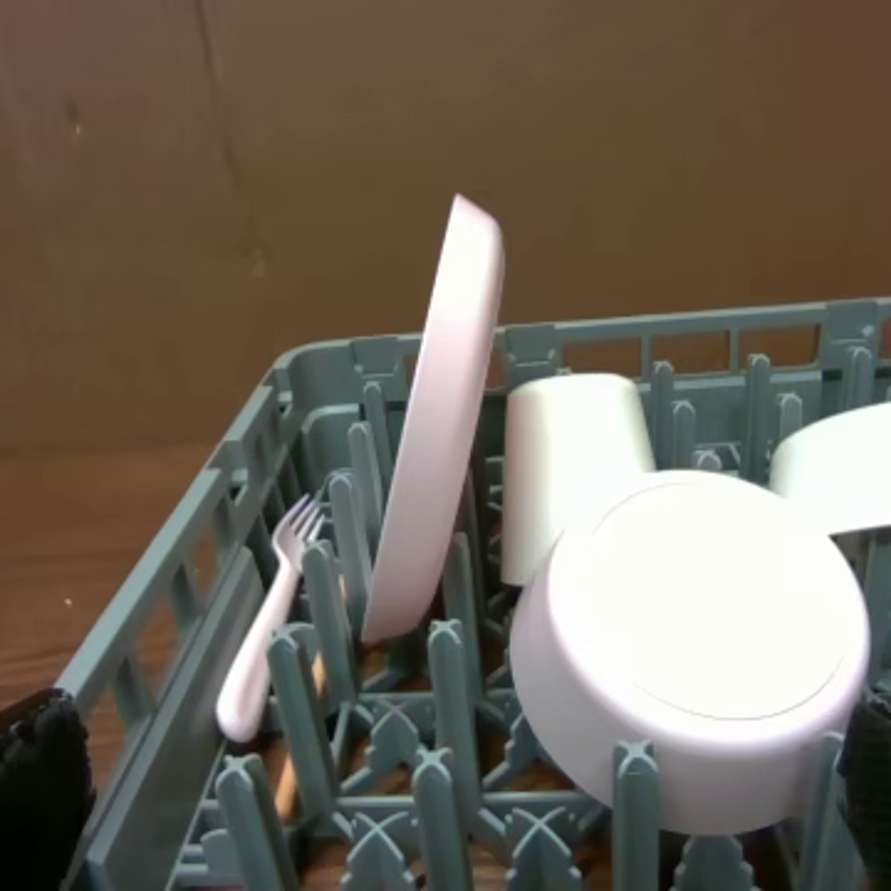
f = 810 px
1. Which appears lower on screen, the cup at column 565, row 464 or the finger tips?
the finger tips
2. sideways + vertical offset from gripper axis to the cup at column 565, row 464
0.038 metres to the right / 0.070 metres down
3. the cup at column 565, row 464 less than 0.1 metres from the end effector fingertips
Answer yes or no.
no
